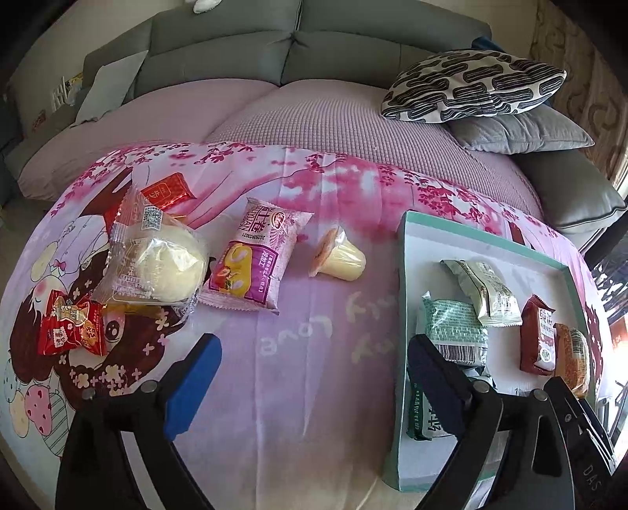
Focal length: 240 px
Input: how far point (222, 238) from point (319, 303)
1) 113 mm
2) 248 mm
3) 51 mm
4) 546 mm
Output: 1)
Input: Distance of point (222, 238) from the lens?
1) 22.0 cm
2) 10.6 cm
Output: 1)
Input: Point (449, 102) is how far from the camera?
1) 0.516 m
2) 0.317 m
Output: 2)
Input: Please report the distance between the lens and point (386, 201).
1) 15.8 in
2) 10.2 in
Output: 2)
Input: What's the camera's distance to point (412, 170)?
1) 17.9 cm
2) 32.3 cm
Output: 2)
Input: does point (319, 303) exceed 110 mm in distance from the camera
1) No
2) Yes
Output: 2)
